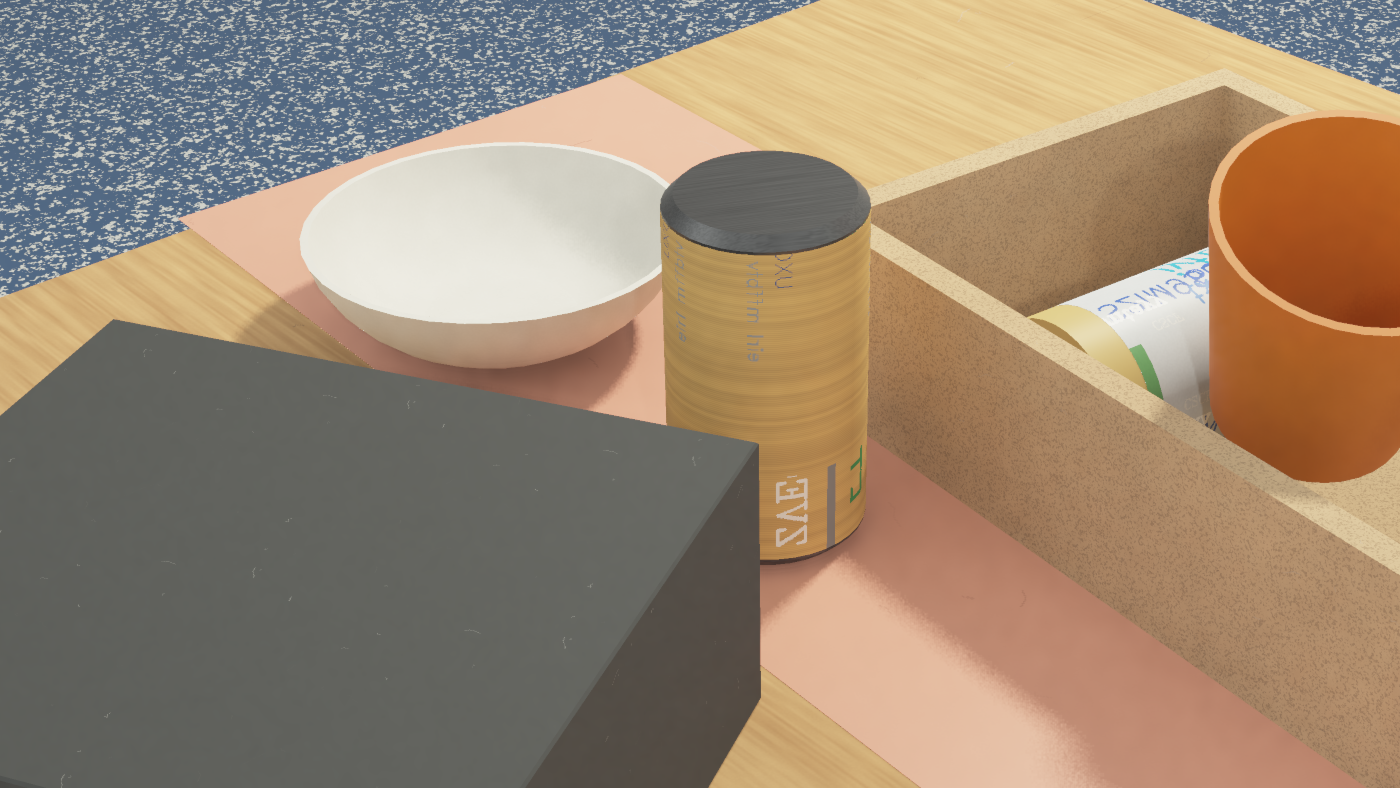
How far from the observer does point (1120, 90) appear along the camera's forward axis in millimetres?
1130

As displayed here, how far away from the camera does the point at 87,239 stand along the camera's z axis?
2.823 metres

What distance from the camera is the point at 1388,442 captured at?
2.560 ft

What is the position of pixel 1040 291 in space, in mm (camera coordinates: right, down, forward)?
(128, -39, 944)

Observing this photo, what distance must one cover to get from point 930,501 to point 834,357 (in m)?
0.090

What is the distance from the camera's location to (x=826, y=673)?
30.32 inches

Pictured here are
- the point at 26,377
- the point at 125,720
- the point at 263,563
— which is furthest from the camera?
the point at 26,377

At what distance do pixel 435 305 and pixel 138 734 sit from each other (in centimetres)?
37.9

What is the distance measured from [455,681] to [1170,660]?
25.6 cm

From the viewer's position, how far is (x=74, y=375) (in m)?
0.750

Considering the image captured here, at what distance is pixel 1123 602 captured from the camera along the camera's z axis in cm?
79.0

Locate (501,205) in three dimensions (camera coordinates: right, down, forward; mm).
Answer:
(-79, -75, 999)

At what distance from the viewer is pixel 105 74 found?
321.1 cm

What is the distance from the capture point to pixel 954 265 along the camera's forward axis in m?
0.910

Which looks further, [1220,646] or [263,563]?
[1220,646]

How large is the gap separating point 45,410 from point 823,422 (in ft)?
0.781

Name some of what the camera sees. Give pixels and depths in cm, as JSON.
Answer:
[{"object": "cup", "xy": [1325, 262], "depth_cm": 81.1}]

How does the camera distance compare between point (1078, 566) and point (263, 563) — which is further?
point (1078, 566)
